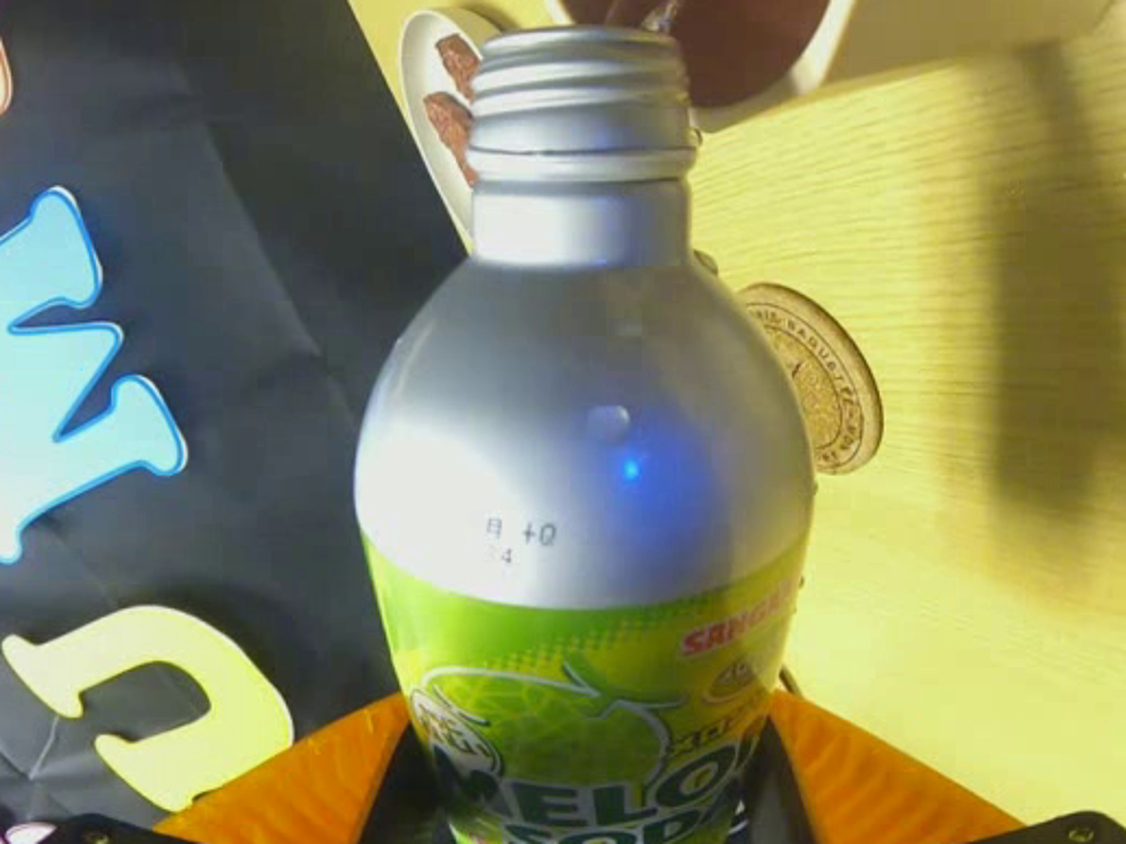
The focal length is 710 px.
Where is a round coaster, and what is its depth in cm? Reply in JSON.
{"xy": [819, 369], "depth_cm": 30.7}
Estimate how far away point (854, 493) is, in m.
0.338
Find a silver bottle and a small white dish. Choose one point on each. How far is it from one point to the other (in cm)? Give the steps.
Silver bottle: at (583, 432), depth ≈ 7.4 cm
Small white dish: at (437, 94), depth ≈ 46.9 cm
Difference in the image plane ≈ 29.7 cm
Depth difference = 46.9 − 7.4 = 39.5 cm
Straight-line distance = √(difference in the image plane² + depth difference²) = √(29.7² + 39.5²) = 49.4 cm
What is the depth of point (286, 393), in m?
0.644
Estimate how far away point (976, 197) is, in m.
0.189
